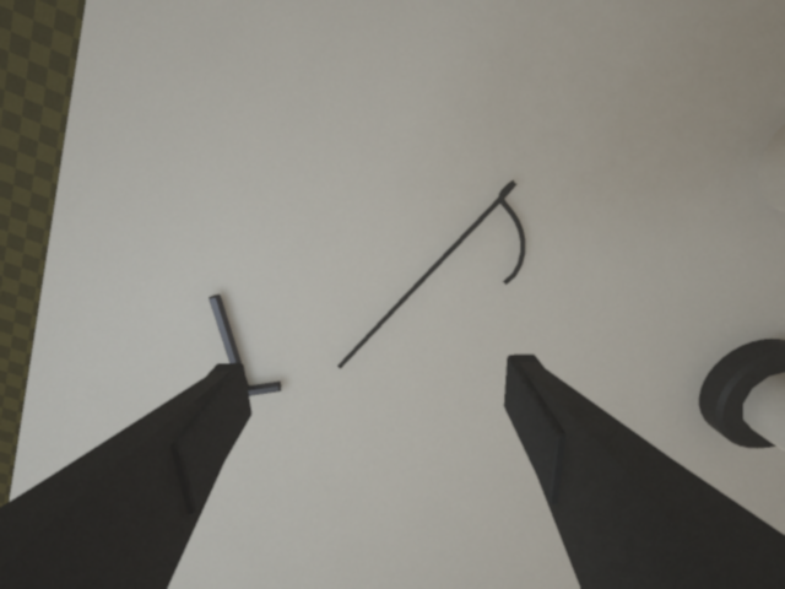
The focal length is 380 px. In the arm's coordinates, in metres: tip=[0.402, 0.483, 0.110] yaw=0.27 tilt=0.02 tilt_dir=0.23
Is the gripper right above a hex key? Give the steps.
Hex key: at (232, 346)
Going straight down, the gripper lands at: (379, 270)
Offset right in the picture ≈ -0.111 m
Offset up in the picture ≈ -0.051 m
Picture right, in the arm's axes = (cos(yaw), sin(yaw)) = (cos(0.27), sin(0.27)) = (0.964, 0.267)
Picture up, in the arm's axes = (-sin(yaw), cos(yaw)) = (-0.267, 0.964)
Move = offset right · picture right + offset up · picture up = -0.111 · (0.964, 0.267) + (-0.051) · (-0.267, 0.964) = (-0.093, -0.079) m
New position = tip + move = (0.402, 0.483) + (-0.093, -0.079) = (0.309, 0.404) m
Length of the move = √((-0.093)² + (-0.079)²) = 0.122 m
Lined up (within 0.02 m)? 0.122 ≥ 0.02, so no
